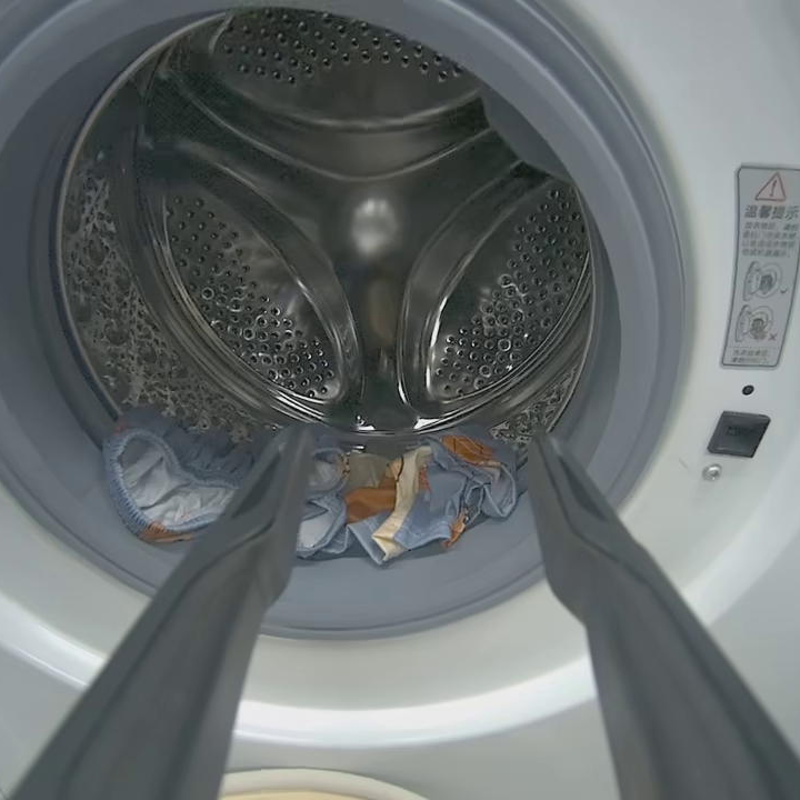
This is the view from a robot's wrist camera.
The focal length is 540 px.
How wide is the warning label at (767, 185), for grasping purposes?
2.6 cm, roughly.
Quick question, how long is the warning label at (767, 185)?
Roughly 8.4 cm at its longest.
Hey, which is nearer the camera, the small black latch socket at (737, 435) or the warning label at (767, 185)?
Should be the warning label.
